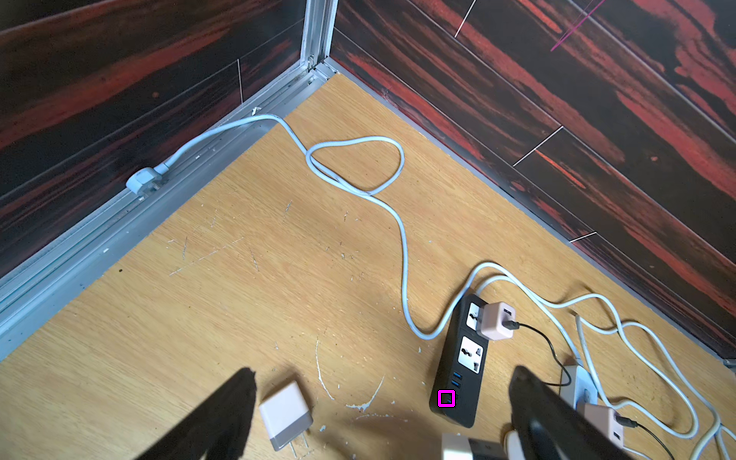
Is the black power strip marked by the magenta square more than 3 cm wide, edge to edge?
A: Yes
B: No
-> A
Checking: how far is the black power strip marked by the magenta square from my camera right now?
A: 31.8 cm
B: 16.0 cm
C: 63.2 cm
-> A
